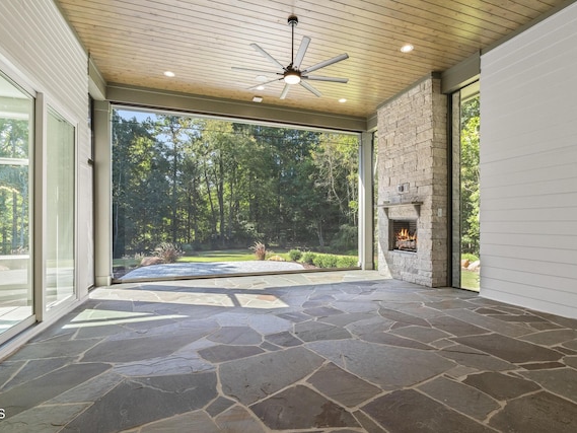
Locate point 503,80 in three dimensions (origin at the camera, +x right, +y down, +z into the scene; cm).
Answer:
(297, -188, 440)

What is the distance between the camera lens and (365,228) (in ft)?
24.7

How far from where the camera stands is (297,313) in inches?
154

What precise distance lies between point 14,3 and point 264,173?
195 inches

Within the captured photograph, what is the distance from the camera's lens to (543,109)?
3.89 meters

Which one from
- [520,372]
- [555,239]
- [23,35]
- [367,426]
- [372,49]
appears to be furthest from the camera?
[372,49]

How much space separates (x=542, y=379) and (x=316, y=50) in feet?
14.9

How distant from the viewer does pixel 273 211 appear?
7471 mm

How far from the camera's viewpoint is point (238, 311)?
4.02 metres

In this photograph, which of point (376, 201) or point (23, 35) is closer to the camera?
point (23, 35)

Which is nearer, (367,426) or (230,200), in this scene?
(367,426)

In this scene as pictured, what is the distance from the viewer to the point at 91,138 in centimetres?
569

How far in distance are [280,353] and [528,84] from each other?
14.5 feet

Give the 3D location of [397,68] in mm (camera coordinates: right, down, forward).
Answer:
(1767, -2406, 5225)

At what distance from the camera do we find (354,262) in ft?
25.3

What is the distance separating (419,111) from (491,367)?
4.49 metres

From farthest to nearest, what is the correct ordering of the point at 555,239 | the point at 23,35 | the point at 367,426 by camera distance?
the point at 555,239, the point at 23,35, the point at 367,426

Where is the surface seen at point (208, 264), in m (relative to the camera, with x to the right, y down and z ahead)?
(-1.69, 1.01, 6.88)

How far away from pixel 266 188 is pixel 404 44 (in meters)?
4.02

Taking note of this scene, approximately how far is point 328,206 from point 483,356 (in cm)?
551

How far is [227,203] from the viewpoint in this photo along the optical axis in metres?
7.07

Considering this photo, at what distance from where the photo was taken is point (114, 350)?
2818 millimetres

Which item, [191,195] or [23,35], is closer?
[23,35]
